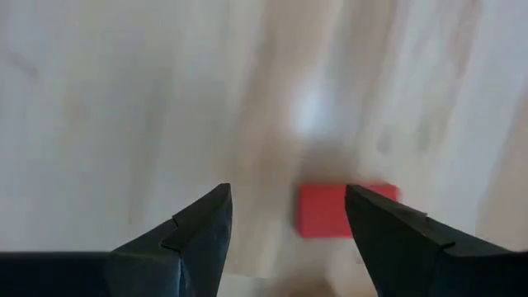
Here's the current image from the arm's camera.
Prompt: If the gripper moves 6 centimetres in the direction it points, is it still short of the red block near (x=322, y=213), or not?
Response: No

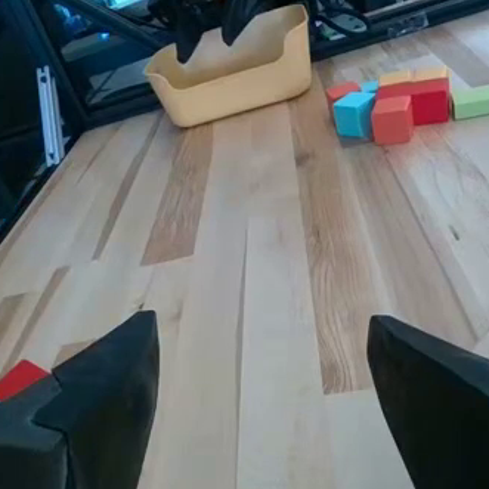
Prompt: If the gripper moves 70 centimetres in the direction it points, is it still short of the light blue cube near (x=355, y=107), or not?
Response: No

